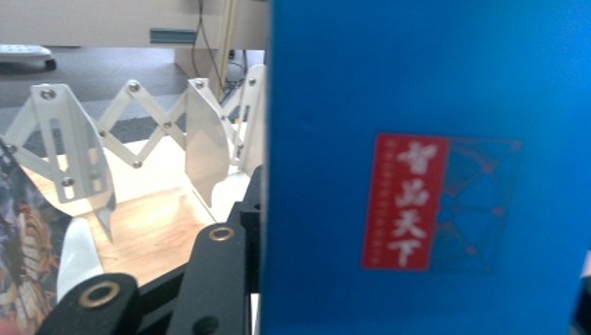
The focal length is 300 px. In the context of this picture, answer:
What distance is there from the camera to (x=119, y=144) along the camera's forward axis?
323 millimetres

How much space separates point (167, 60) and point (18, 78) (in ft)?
2.668

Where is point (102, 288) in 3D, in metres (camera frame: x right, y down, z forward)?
(-0.041, 0.025, 0.063)

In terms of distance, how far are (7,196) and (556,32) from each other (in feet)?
1.075

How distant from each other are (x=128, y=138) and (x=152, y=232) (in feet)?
3.997

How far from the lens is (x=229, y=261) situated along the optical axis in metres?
0.069

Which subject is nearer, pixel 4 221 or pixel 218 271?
pixel 218 271

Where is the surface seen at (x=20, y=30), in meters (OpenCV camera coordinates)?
(-1.008, -0.502, 1.100)

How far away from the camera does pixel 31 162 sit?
273 millimetres

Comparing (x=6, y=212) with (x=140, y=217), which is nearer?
(x=6, y=212)

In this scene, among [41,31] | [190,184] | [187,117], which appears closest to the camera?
[187,117]

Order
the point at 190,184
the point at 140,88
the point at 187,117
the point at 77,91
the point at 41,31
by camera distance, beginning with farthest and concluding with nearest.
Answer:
the point at 77,91 → the point at 41,31 → the point at 190,184 → the point at 187,117 → the point at 140,88

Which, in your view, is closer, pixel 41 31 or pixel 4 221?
pixel 4 221

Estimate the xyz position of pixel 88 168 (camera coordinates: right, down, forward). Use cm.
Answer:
(-19.4, 0.1, 28.1)

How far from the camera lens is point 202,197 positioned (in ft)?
1.246

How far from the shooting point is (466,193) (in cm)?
5.4

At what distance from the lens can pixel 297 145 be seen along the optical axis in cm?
5.4

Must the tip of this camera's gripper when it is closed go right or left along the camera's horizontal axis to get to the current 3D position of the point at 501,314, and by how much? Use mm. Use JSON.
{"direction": "right", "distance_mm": 31}

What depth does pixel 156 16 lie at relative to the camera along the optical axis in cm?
135.0

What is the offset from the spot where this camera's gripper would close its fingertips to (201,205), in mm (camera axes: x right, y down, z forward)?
(-133, 42, 279)

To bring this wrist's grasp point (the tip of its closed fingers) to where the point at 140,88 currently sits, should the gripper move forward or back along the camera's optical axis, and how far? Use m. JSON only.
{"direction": "forward", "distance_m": 0.186}

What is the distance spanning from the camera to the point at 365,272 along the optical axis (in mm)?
59

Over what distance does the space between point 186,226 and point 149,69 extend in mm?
1880

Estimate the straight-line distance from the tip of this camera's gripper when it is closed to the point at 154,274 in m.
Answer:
0.268

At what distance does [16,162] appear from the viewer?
0.259 meters

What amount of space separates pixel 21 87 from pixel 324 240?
195.7 cm

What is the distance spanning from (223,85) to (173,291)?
1891 millimetres
